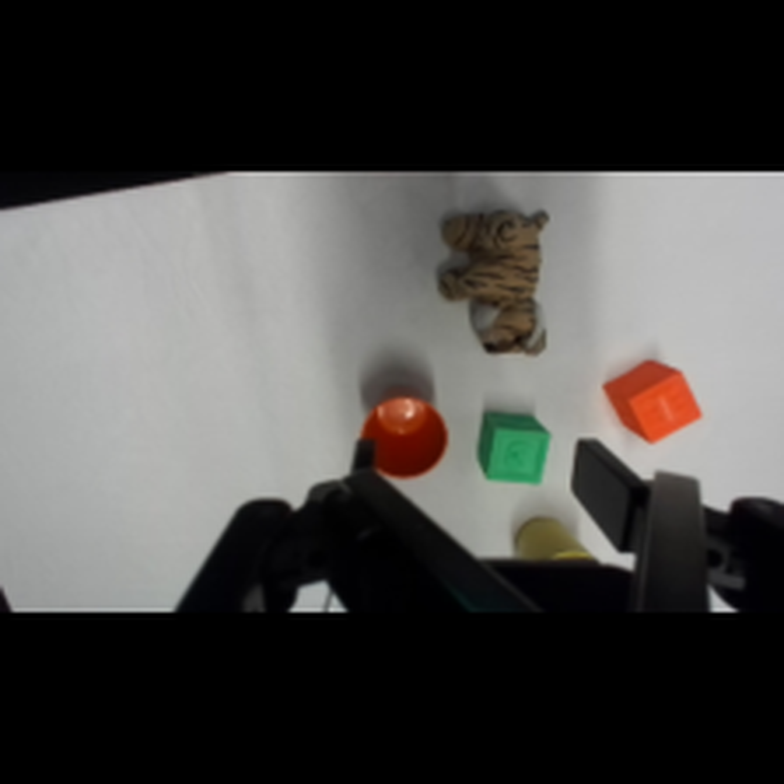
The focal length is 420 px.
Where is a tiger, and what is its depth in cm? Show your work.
Position in the image: (502, 274)
Opposite edges: (491, 350), (495, 214)
Apparent size = √((495 - 491)² + (350 - 214)²) = 136 px
True size ≈ 12.1 cm
Distance = focal length · true size / apparent size = 420 · 12.1 / 136 = 37.4 cm
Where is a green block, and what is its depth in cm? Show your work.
Position in the image: (512, 446)
Opposite edges: (510, 482), (517, 419)
Apparent size = √((517 - 510)² + (482 - 419)²) = 63 px
True size ≈ 6.4 cm
Distance = focal length · true size / apparent size = 420 · 6.4 / 63 = 42.7 cm
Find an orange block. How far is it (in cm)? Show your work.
Position in the image: (656, 400)
Opposite edges: (638, 371), (672, 433)
Apparent size = √((672 - 638)² + (433 - 371)²) = 71 px
True size ≈ 6.7 cm
Distance = focal length · true size / apparent size = 420 · 6.7 / 71 = 39.6 cm
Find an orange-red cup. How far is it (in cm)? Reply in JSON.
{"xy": [411, 435], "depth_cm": 45.1}
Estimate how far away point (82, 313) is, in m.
0.430
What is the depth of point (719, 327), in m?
0.438
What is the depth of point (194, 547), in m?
0.506
